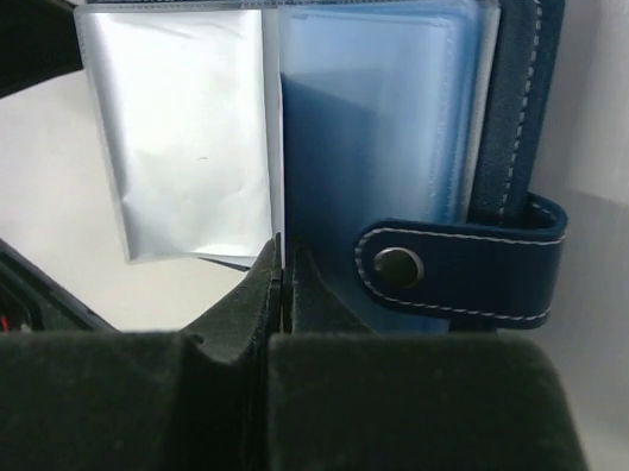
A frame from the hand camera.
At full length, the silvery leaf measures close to nine centimetres.
